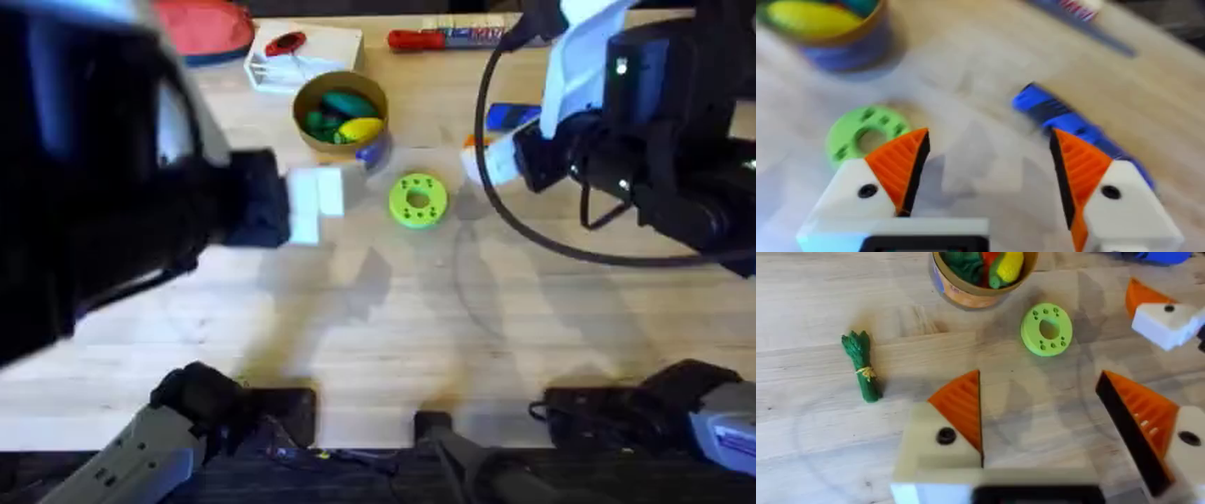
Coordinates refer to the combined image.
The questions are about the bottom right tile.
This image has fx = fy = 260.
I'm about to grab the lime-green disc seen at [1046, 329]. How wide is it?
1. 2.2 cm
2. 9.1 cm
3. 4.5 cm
2. 9.1 cm
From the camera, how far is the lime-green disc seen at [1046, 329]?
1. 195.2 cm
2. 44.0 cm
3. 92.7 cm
2. 44.0 cm
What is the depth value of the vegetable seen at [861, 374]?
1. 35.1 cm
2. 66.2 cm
1. 35.1 cm
